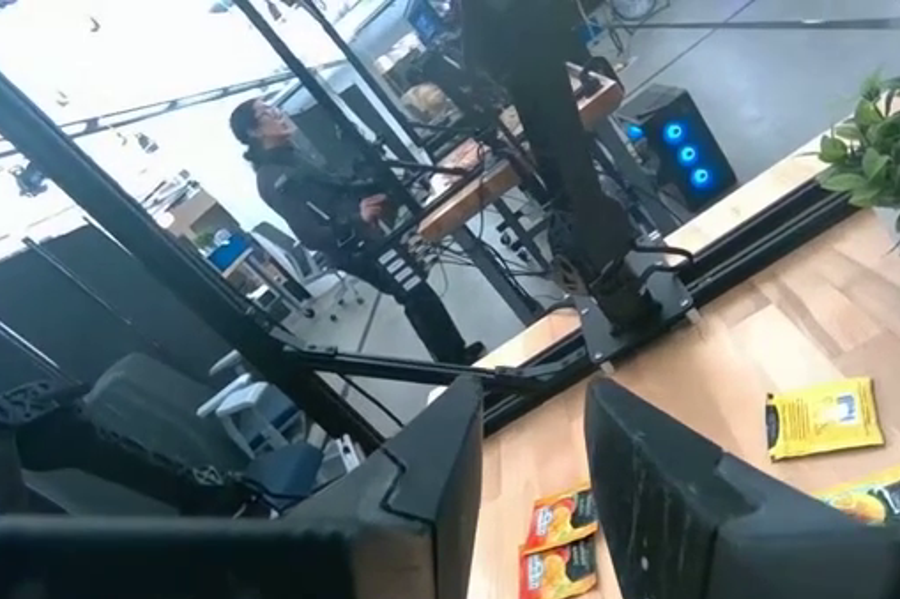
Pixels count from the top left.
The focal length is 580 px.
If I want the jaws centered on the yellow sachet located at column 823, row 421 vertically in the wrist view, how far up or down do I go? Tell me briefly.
Approximately 16.4 centimetres down.

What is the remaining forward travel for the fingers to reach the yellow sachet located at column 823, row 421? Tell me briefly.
Roughly 26.8 centimetres.

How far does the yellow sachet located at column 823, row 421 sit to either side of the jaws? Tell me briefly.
23.7 centimetres to the right, approximately.

